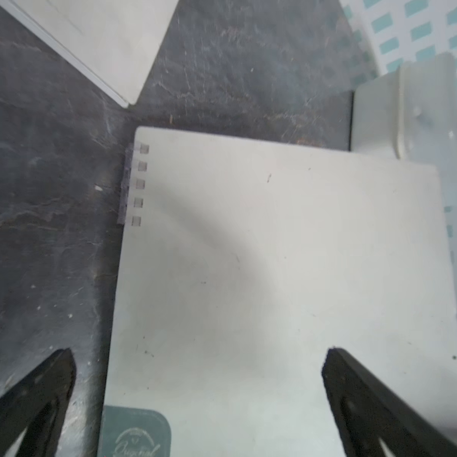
- What's the sideways correction so the jaws line up with the labelled notebook seen at [286, 254]?
- 0.051 m to the right or so.
- How far forward of the tool tip is the labelled notebook seen at [286, 254], along the tool axis?
- 0.058 m along the approach axis.
